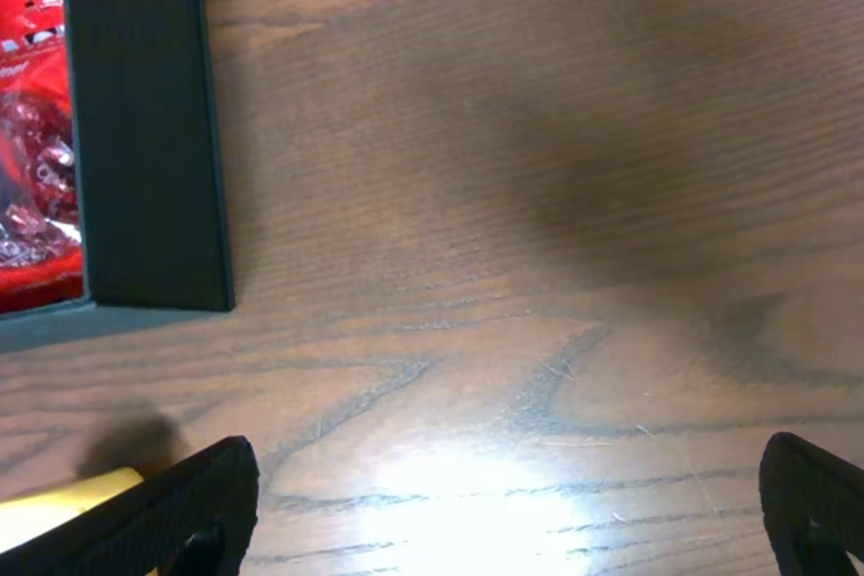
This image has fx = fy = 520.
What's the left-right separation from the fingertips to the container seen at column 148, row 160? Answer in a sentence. Compared with the fingertips, the container seen at column 148, row 160 sits off to the side by 148 millimeters left.
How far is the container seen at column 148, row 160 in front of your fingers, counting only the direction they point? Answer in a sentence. Along where the gripper points, the separation between its tips and the container seen at column 148, row 160 is 143 millimeters.
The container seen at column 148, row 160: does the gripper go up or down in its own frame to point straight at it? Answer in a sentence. In the end effector's frame, pointing straight at the container seen at column 148, row 160 requires the gripper to move up.
